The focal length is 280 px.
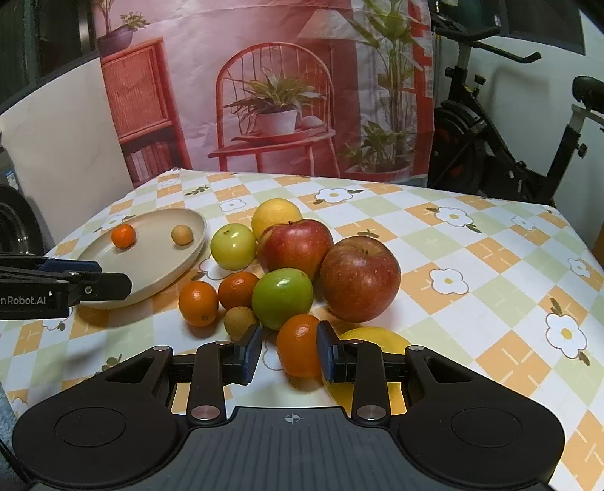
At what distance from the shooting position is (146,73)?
2.030 ft

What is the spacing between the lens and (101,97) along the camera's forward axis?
814mm

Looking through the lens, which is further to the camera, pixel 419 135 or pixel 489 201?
pixel 419 135

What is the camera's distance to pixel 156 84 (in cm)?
65.3

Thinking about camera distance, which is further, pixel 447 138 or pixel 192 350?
pixel 447 138

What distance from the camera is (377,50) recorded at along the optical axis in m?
0.788

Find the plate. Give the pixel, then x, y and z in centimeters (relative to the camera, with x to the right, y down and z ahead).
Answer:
(151, 264), at (-16.5, 0.1, 31.0)

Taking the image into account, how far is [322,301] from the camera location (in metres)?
0.240

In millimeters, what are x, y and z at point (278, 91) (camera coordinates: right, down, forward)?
(-35, -563, 801)

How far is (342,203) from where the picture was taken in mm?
388

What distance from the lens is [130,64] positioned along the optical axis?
0.581 metres

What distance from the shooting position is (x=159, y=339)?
223mm

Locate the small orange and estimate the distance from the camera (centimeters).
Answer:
[298,346], 17.3 centimeters

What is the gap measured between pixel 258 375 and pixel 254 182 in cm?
37.6

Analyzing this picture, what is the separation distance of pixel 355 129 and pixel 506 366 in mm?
1003

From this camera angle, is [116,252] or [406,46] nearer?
[116,252]

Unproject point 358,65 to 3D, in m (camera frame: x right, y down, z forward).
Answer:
(0.251, -0.717, 0.815)

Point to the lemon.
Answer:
(378, 336)

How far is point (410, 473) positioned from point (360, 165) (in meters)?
1.139

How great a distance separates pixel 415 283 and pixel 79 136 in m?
1.314
